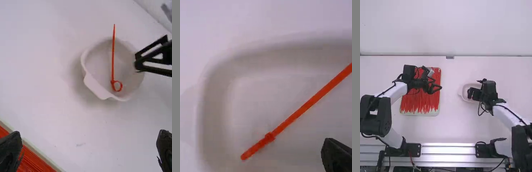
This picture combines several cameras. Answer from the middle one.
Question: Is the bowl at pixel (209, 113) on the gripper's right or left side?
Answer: Going by the photo, left.

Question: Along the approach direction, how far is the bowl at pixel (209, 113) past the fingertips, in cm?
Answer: Close to 10.7 centimetres.

